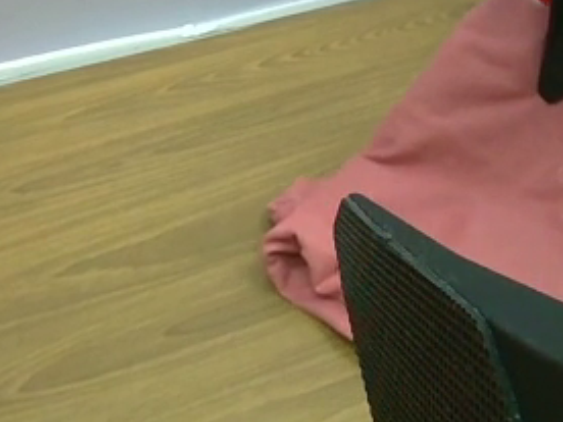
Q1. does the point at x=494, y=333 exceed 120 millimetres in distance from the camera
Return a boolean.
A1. false

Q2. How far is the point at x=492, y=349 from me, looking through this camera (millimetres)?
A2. The camera is 90 millimetres from the point at x=492, y=349.

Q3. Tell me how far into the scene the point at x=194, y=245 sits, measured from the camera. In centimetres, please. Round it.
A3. Estimated at 57 centimetres.

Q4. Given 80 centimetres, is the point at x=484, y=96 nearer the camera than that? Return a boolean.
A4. true

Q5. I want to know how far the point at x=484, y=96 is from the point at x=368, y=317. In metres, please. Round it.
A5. Looks like 0.45 metres.

